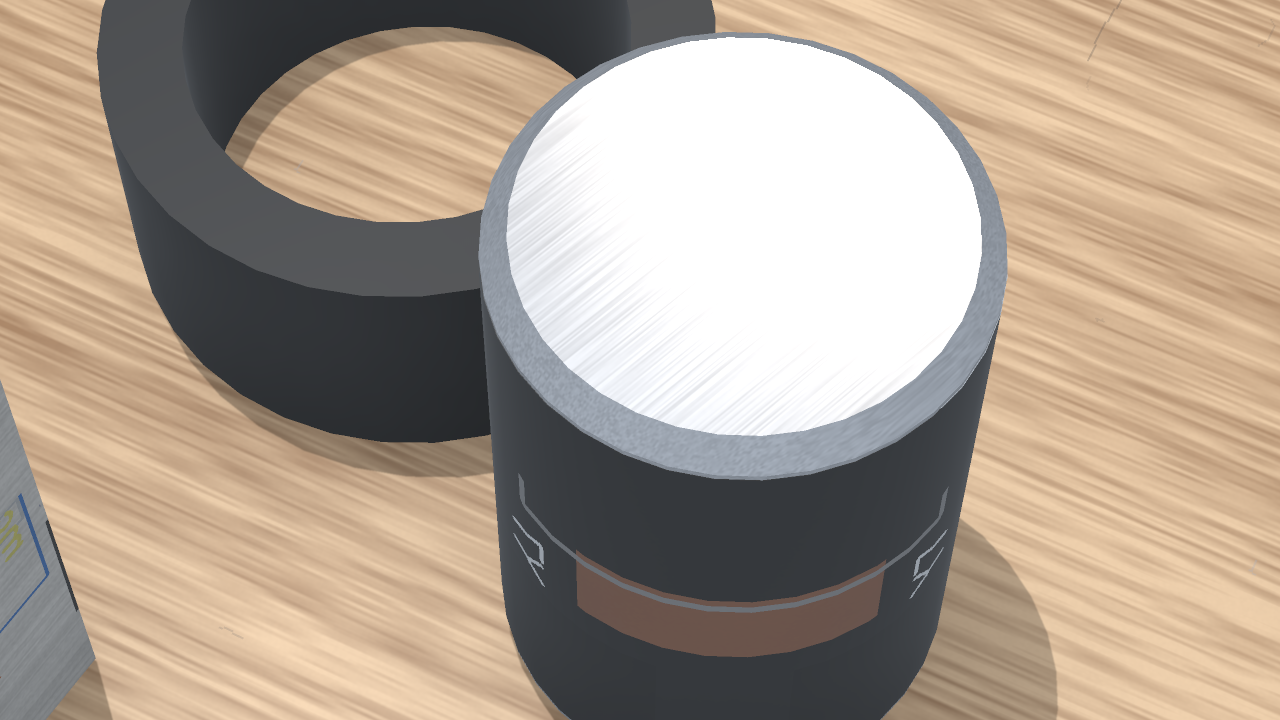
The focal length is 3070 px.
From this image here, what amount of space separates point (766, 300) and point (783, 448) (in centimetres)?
2.2

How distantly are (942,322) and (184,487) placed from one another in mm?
166

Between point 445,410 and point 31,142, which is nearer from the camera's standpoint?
point 445,410

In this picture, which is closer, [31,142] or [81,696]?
[81,696]

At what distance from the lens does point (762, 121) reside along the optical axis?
1.427 ft

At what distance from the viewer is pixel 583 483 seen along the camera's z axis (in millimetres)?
427

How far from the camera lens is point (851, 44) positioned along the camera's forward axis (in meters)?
0.578

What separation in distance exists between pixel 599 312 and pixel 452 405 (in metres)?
0.110

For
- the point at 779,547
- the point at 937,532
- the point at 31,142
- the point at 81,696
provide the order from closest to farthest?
the point at 779,547
the point at 937,532
the point at 81,696
the point at 31,142

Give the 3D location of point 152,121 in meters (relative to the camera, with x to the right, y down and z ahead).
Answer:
(-0.081, -0.040, 0.510)

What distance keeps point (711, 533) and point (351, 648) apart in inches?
4.30

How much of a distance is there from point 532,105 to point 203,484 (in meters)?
0.098

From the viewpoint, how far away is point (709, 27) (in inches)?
20.49

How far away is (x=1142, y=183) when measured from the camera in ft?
1.846

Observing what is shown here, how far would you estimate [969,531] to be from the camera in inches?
20.69

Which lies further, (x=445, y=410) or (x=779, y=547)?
(x=445, y=410)

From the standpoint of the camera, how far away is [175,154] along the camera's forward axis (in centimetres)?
50.6

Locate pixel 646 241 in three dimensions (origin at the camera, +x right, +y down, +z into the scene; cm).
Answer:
(0.1, -1.6, 42.4)

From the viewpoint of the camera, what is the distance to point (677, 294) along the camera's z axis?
0.420 meters

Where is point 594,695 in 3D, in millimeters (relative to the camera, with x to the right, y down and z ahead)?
(-7, 53, 486)

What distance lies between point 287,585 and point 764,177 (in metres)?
0.134

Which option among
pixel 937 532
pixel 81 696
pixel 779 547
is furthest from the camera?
pixel 81 696

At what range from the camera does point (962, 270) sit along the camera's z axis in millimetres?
422
